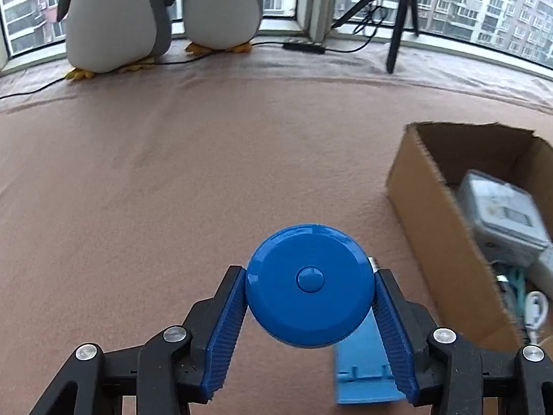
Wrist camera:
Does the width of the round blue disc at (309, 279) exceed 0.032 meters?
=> Yes
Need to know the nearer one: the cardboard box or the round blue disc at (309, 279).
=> The round blue disc is nearer.
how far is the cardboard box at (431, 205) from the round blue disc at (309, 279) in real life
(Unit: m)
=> 0.116 meters or so.
